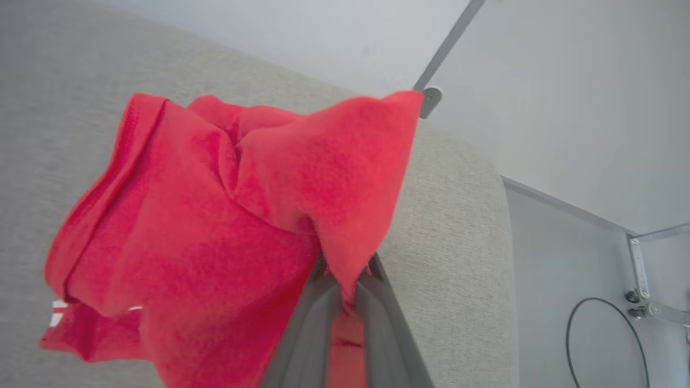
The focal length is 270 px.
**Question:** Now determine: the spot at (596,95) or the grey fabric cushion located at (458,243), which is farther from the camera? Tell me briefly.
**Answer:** The spot at (596,95) is further.

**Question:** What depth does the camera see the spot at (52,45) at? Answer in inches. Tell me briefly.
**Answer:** Looks like 8.9 inches.

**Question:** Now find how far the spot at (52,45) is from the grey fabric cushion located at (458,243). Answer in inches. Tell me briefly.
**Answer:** Around 17.1 inches, point to point.

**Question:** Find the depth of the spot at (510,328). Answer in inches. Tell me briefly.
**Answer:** Looks like 10.5 inches.

